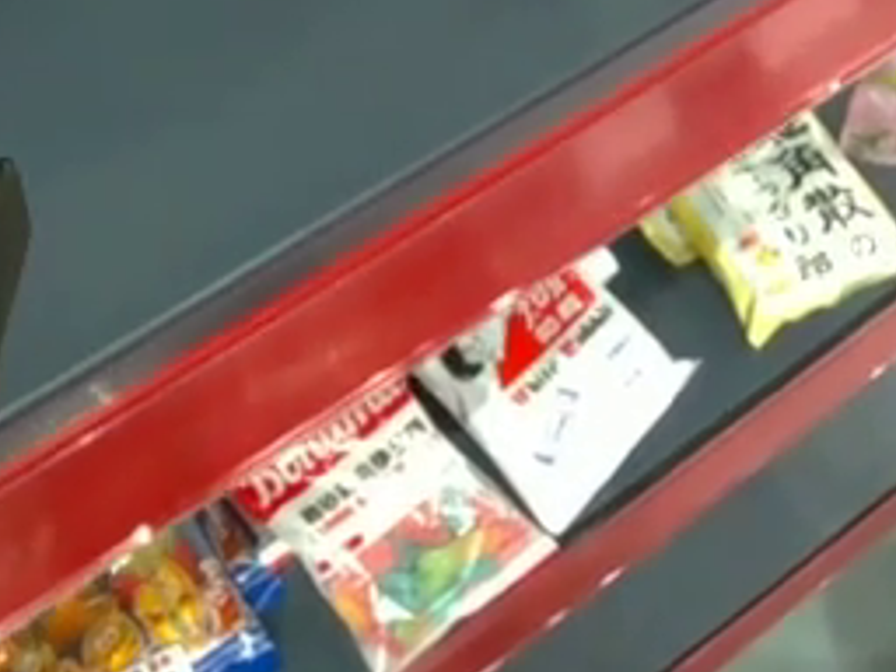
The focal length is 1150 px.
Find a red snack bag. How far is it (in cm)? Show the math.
Pixel: (411, 540)
Edge pixels: (316, 581), (463, 462)
Apparent size = √((463 − 316)² + (581 − 462)²) = 189 px
Real size ≈ 10.7 cm
Depth = focal length × real size ÷ apparent size = 1150 × 10.7 ÷ 189 = 65.1 cm
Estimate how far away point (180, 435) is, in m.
0.287
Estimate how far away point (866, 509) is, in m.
1.075
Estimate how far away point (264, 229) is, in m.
0.297
